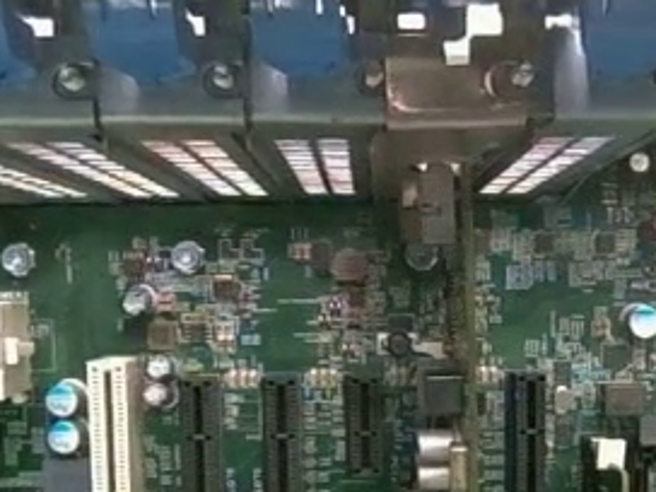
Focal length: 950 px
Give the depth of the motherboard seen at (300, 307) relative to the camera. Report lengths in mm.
approx. 241 millimeters
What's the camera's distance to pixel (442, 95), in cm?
approx. 13.3 centimeters
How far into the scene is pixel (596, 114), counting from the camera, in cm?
approx. 13.3 centimeters
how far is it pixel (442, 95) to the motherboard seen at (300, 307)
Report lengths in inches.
approx. 4.6 inches
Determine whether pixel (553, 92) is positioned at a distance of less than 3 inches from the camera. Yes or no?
no
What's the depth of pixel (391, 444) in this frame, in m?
approx. 0.237 meters
